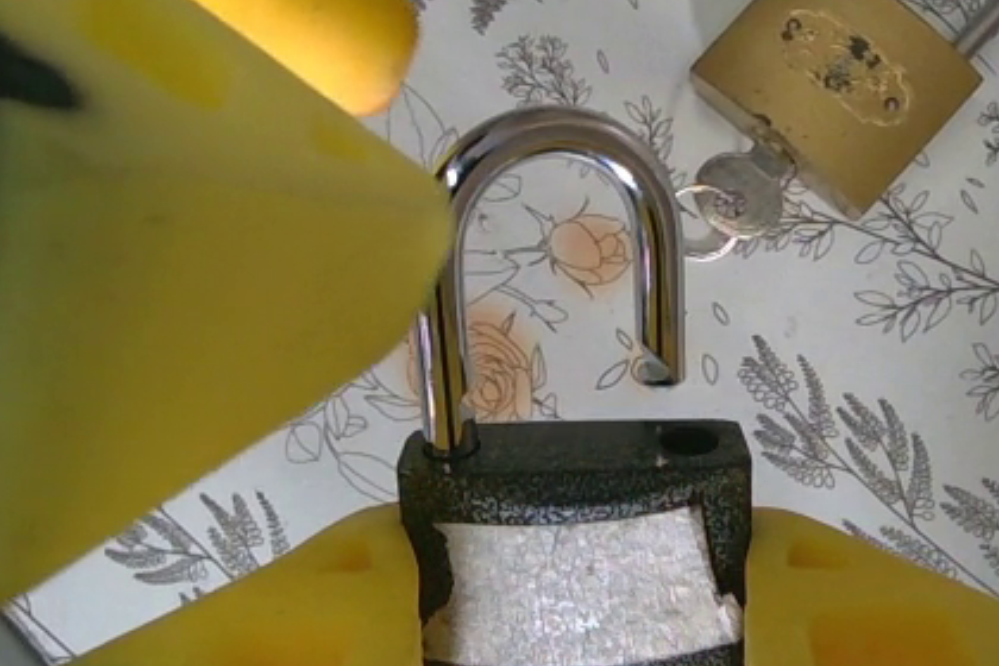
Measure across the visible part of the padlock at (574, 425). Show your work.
True size ≈ 2.9 cm
Edge pixels: (426, 425), (738, 425)
Size in pixels = 738 - 426 = 312 px
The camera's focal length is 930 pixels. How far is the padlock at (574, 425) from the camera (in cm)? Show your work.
Depth = focal length × true size / size in pixels = 930 × 2.9 / 312 = 8.6 cm
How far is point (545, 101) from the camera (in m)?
0.217
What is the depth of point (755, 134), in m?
0.201
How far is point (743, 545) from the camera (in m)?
0.082
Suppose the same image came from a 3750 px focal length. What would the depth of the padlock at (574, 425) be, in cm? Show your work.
Depth = focal length × true size / size in pixels = 3750 × 2.9 / 312 = 34.9 cm
